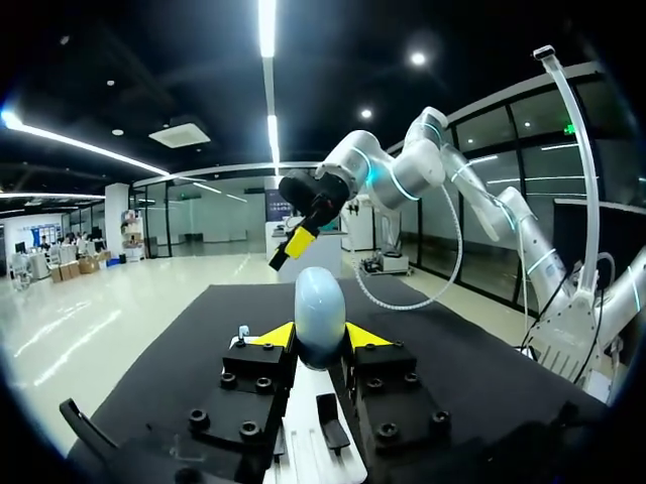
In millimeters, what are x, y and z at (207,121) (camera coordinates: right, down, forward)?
(-2090, -2184, 2836)

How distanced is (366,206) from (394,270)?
1.243m

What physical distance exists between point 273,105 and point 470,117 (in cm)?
274.7

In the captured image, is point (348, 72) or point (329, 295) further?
point (348, 72)

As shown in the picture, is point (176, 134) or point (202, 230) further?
point (202, 230)

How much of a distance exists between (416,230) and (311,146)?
2984mm

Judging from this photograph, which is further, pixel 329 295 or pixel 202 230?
pixel 202 230

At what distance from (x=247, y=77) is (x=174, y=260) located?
14.098ft

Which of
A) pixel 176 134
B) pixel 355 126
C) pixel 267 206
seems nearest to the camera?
pixel 176 134

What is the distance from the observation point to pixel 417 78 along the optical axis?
1964 millimetres

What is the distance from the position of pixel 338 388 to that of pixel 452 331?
0.875ft

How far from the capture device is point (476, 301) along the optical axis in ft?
5.830

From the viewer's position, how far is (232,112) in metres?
2.759

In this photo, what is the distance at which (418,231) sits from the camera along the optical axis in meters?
3.426

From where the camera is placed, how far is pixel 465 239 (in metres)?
2.393

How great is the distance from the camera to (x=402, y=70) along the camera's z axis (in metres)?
1.858

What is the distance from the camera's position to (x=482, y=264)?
2.077 metres

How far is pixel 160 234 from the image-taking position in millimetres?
4499

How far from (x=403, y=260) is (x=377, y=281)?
2423mm

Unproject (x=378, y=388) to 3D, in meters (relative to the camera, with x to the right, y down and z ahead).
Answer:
(0.018, 0.050, 0.060)

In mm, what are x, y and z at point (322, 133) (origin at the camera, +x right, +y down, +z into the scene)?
(-81, -2274, 3890)

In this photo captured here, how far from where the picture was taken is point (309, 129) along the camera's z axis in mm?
3705

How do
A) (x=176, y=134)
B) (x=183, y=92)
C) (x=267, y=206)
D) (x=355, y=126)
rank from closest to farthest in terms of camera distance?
(x=183, y=92), (x=176, y=134), (x=355, y=126), (x=267, y=206)
